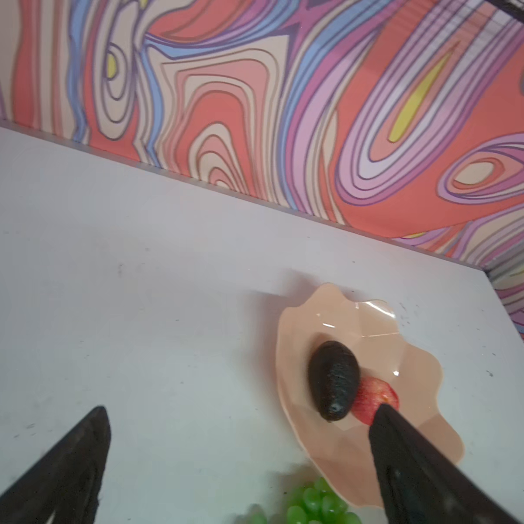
| the fruit bowl at (330,317) horizontal side vs hand | right |
| the fruit bowl at (330,317) along-axis offset from fingertips | 11.3 in |
